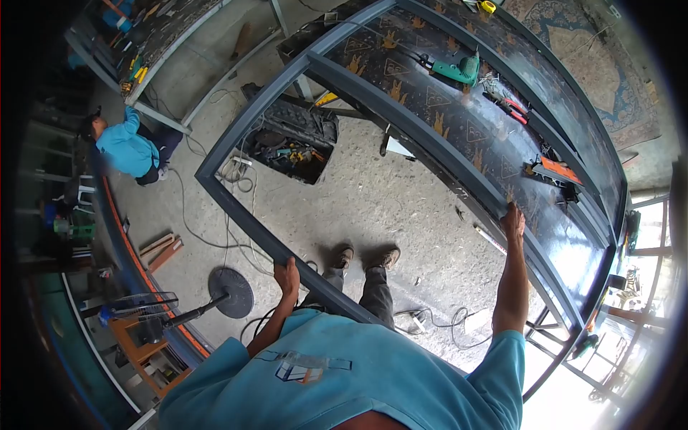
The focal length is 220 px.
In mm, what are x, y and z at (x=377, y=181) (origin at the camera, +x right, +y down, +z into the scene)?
(165, -189, 1345)

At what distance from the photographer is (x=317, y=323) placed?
0.363 m

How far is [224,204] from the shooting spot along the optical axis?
1.849 ft

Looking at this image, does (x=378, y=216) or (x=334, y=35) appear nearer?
(x=334, y=35)

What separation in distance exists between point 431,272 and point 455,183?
89.6 cm

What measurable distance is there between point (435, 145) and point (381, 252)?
2.887ft

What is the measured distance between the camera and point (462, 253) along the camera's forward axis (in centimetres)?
132.5

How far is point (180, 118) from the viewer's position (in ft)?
4.201

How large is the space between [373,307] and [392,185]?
2.709 ft

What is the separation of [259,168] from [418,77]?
1130mm

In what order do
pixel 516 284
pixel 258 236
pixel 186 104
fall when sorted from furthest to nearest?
pixel 186 104, pixel 258 236, pixel 516 284

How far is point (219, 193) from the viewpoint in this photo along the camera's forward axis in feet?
1.895

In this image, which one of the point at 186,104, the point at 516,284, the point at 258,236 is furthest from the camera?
the point at 186,104

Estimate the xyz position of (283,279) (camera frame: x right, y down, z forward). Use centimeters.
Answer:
(-16.5, 16.7, 50.3)

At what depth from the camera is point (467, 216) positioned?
1.312m

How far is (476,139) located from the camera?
58.6 cm

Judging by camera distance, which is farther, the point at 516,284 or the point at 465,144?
the point at 465,144

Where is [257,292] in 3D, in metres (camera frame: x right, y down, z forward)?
(-0.632, 0.544, 1.319)

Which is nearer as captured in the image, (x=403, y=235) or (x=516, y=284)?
(x=516, y=284)

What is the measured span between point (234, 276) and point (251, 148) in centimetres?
85.9

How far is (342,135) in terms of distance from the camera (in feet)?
4.446

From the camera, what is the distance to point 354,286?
4.329 feet

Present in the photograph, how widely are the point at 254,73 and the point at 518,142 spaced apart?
5.970ft
